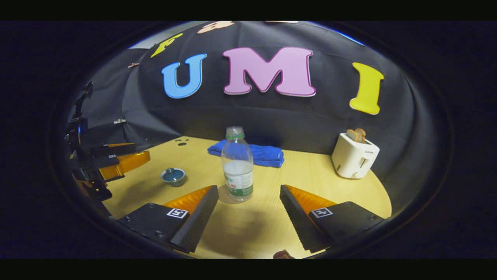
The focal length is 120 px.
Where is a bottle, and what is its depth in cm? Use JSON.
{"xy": [237, 160], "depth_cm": 22.4}
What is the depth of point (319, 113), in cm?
43.6
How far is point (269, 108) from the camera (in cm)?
49.1
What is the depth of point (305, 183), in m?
0.349
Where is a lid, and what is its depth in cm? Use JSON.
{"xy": [173, 174], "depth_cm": 31.1}
